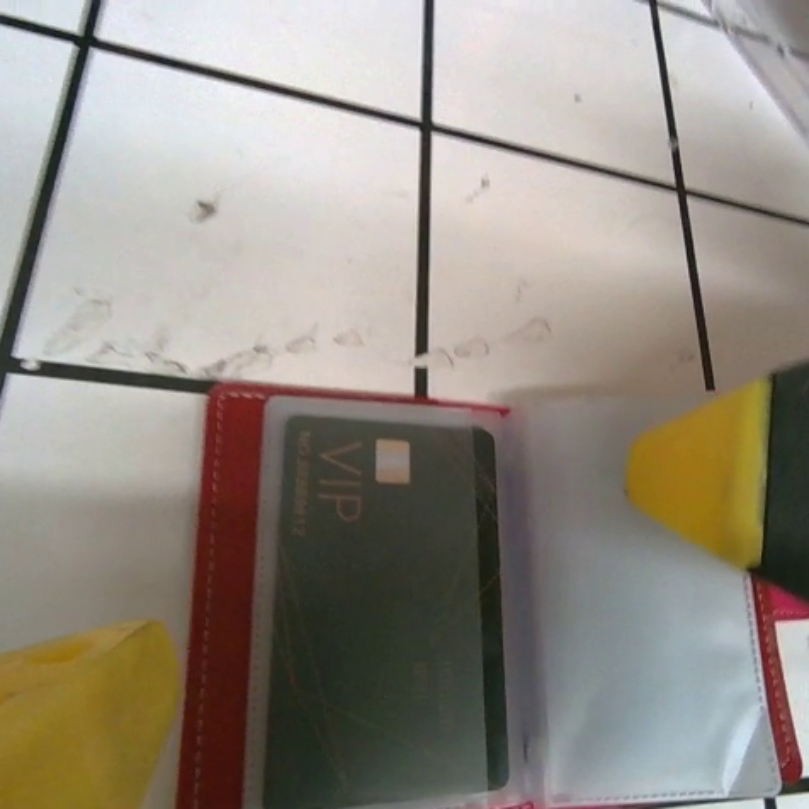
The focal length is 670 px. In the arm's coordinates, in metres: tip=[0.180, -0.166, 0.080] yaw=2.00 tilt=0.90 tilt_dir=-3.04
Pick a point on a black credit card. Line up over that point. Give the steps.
Black credit card: pixel (379, 614)
Spot straight below the gripper: (383, 663)
Offset right in the picture: about -0.001 m
Offset up in the picture: about 0.012 m
Picture right, in the arm's axes = (cos(yaw), sin(yaw)) = (cos(2.00), sin(2.00)) = (-0.416, 0.909)
Picture up, in the arm's axes = (-sin(yaw), cos(yaw)) = (-0.909, -0.416)
Move = offset right * picture right + offset up * picture up = -0.001 * (-0.416, 0.909) + 0.012 * (-0.909, -0.416) = (-0.010, -0.006) m
Goal = tip + move = (0.180, -0.166) + (-0.010, -0.006) = (0.170, -0.172) m
Distance to move = sqrt((-0.010)^2 + (-0.006)^2) = 0.012 m
Already lined up (within 0.02 m)? 0.012 < 0.02, so yes
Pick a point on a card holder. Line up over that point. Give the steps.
Card holder: pixel (220, 580)
Spot straight below the gripper: (383, 663)
Offset right in the picture: about -0.037 m
Offset up in the picture: about 0.018 m
Picture right, in the arm's axes = (cos(yaw), sin(yaw)) = (cos(2.00), sin(2.00)) = (-0.416, 0.909)
Picture up, in the arm's axes = (-sin(yaw), cos(yaw)) = (-0.909, -0.416)
Move = offset right * picture right + offset up * picture up = -0.037 * (-0.416, 0.909) + 0.018 * (-0.909, -0.416) = (-0.001, -0.041) m
Goal = tip + move = (0.180, -0.166) + (-0.001, -0.041) = (0.179, -0.207) m
Distance to move = sqrt((-0.001)^2 + (-0.041)^2) = 0.041 m
Already lined up (within 0.02 m)? 0.041 >= 0.02, so no
